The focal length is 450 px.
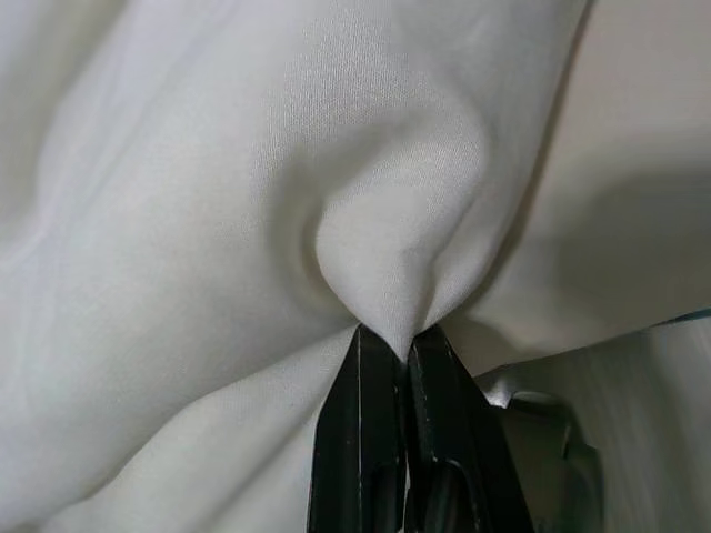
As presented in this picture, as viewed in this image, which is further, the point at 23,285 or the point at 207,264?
the point at 23,285

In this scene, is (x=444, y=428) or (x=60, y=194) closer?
(x=444, y=428)

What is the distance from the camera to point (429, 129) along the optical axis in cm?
7.7

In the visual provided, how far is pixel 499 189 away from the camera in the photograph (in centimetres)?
8.5

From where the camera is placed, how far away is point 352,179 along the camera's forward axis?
8.1 cm

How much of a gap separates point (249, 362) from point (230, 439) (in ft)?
0.06

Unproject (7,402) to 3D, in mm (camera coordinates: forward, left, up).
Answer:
(99, 77, -31)

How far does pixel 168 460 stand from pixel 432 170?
8.6cm

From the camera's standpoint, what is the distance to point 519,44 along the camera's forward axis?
0.275 ft

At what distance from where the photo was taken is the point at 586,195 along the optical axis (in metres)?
0.10

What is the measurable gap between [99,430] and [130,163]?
0.06 meters

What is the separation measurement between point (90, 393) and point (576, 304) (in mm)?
112

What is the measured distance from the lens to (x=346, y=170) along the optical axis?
7.9 centimetres

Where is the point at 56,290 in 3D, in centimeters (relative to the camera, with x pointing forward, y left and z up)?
(9.3, 6.2, -0.6)

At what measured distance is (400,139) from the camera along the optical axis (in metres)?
0.08

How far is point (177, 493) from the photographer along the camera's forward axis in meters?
0.10

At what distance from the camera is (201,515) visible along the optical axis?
10.4 centimetres

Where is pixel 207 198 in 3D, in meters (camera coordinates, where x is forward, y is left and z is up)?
(0.075, 0.025, 0.011)

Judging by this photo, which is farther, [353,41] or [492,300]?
[492,300]
